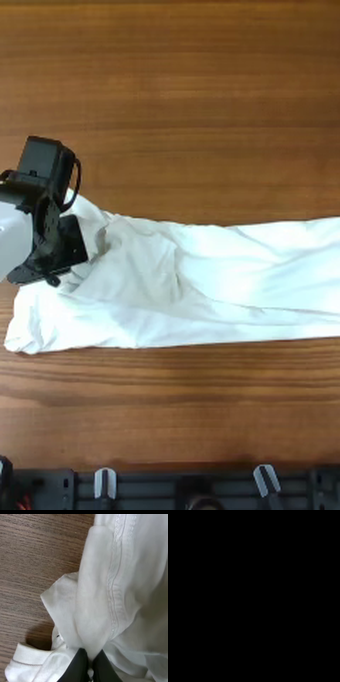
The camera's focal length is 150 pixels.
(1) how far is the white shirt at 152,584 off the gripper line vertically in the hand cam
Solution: Nudge it 3.5 cm up.
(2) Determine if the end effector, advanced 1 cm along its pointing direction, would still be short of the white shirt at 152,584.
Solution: yes
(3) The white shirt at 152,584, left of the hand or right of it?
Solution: That's right.
